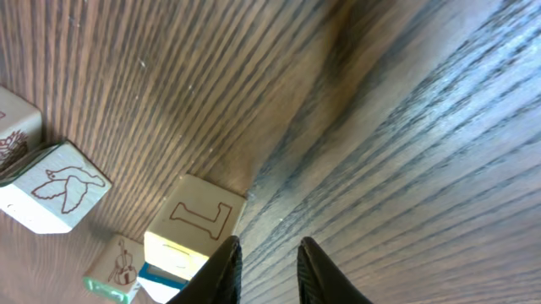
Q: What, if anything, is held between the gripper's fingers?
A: Nothing is visible between the gripper's fingers except the surface beneath.
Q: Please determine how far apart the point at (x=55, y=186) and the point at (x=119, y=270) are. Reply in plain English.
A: The distance from the point at (x=55, y=186) to the point at (x=119, y=270) is 3.2 inches.
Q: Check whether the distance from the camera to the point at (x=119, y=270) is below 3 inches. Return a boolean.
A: false
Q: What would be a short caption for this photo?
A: Picture blocks on a wood-grain surface
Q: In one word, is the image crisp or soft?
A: Soft
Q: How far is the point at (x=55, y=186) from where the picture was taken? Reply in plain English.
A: In camera coordinates, the point at (x=55, y=186) has a depth of 4.7 inches.
